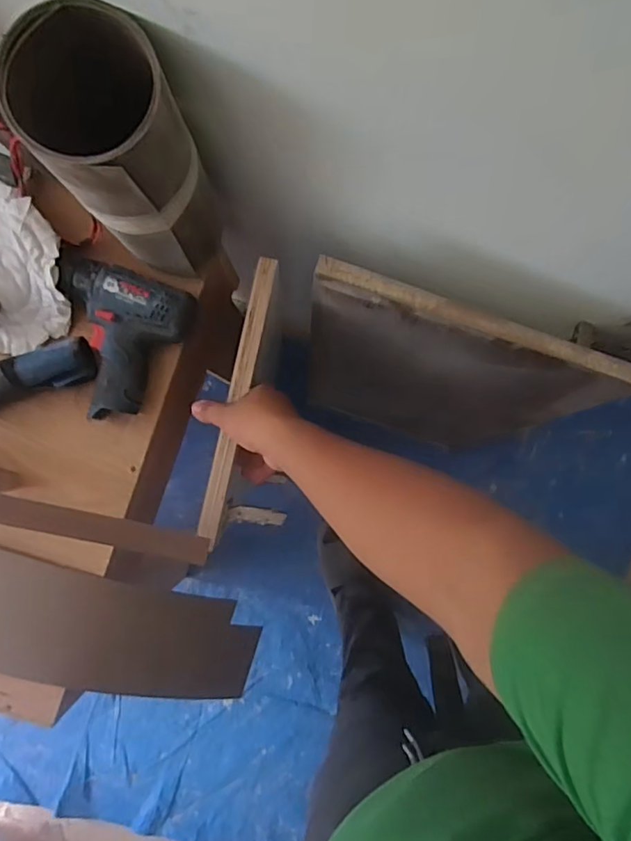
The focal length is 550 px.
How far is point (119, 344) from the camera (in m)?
0.586
